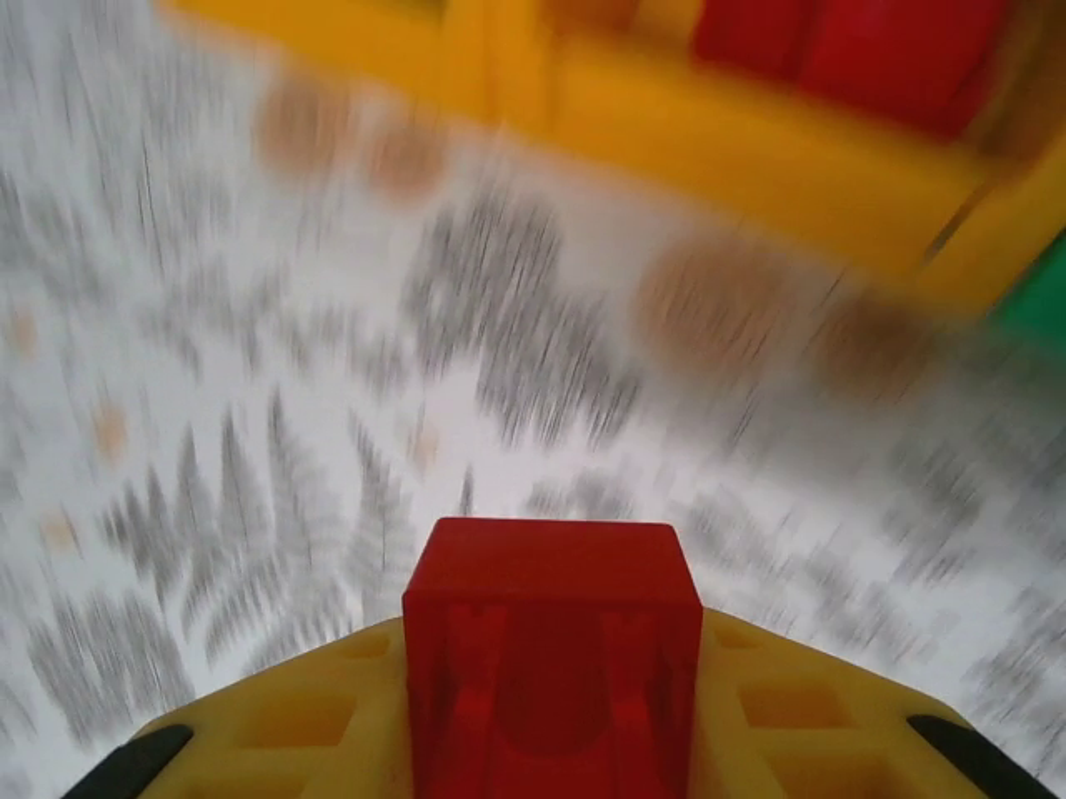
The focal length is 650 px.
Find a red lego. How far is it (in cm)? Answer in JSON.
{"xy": [553, 631], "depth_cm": 7.1}
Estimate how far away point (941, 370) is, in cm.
16.1
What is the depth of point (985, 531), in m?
0.158
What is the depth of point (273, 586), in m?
0.212
